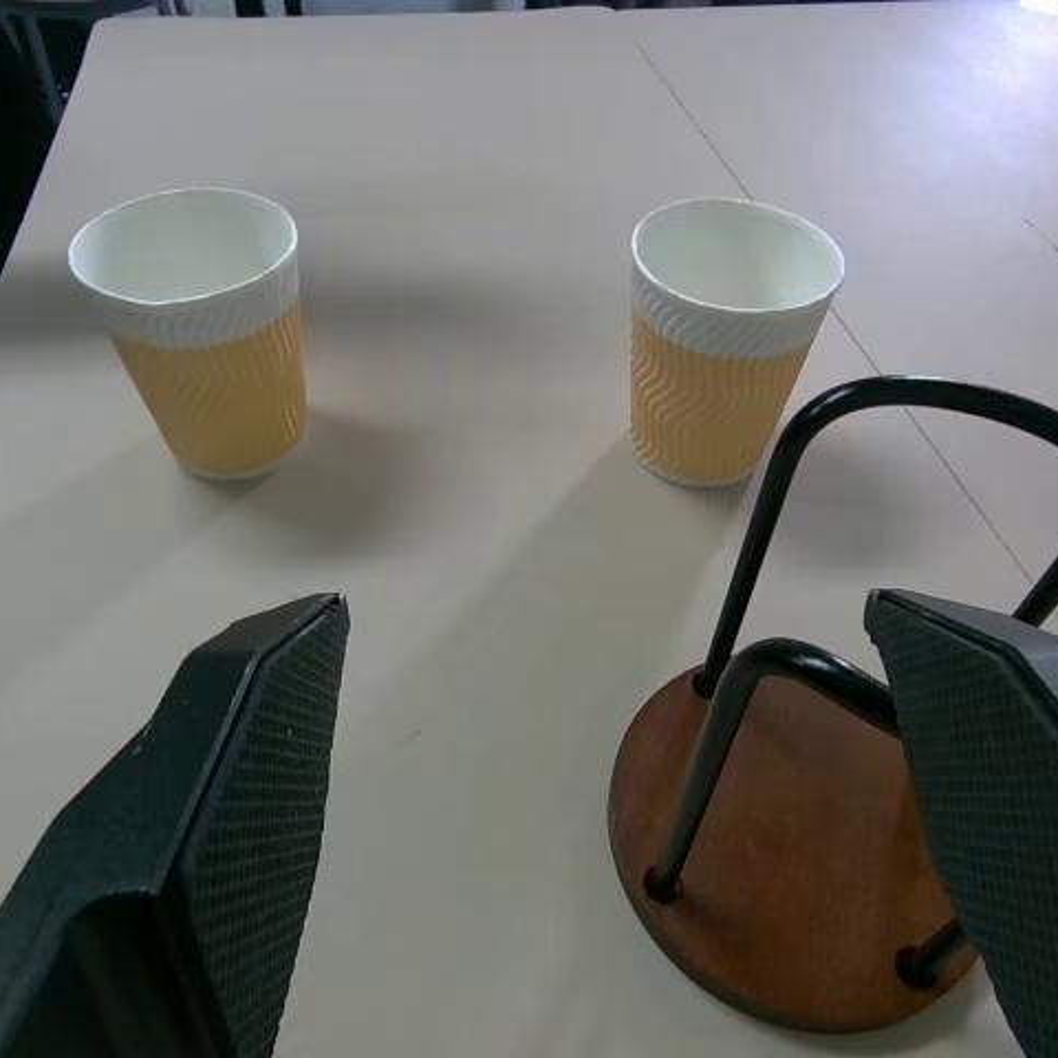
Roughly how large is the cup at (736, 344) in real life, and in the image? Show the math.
Actual size ≈ 10.3 cm
Edge pixels: (734, 482), (739, 202)
Size in pixels = √((739 - 734)² + (482 - 202)²) = 280 px
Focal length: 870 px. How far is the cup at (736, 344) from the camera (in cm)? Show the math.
Distance from the camera = focal length × actual size / size in pixels = 870 × 10.3 / 280 = 32.0 cm
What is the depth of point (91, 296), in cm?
28.0
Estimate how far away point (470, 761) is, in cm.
25.6
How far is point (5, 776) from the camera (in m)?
0.252
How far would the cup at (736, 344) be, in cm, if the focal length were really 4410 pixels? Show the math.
Distance from the camera = focal length × actual size / size in pixels = 4410 × 10.3 / 280 = 162.2 cm
